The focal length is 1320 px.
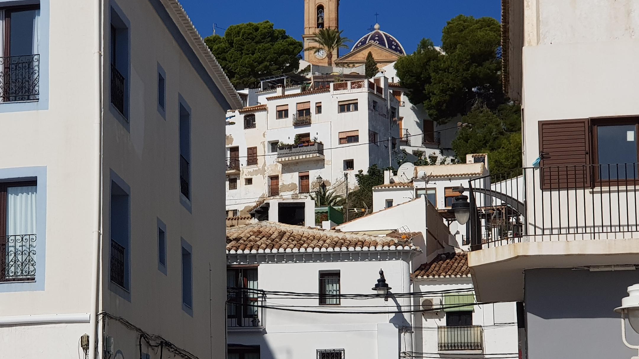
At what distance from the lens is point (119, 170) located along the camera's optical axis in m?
22.3

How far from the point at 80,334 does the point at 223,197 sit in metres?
12.5

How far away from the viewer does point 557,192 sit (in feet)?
61.7

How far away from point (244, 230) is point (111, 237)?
73.6ft

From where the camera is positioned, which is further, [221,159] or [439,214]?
[439,214]

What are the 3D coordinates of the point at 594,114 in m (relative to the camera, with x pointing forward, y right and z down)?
(19.05, 3.87, -0.91)

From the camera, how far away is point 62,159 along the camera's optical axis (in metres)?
21.1

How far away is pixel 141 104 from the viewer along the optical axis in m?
24.3

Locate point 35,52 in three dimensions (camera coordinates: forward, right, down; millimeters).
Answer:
(21747, -4702, -2111)

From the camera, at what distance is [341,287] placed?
136ft

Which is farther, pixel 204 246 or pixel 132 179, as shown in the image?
pixel 204 246

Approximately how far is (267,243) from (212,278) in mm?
11825

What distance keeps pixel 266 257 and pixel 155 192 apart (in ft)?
55.2

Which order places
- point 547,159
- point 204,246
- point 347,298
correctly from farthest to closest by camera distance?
point 347,298, point 204,246, point 547,159

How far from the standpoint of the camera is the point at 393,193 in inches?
2876

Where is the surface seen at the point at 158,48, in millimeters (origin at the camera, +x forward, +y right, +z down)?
(26031, -3174, -2582)

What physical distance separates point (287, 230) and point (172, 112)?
17.9 metres

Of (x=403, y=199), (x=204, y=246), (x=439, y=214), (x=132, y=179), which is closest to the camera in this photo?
(x=132, y=179)

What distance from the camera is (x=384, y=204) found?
71367mm

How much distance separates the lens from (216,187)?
104 feet

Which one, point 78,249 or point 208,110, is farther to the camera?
point 208,110

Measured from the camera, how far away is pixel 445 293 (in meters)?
45.8

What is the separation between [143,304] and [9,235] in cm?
343
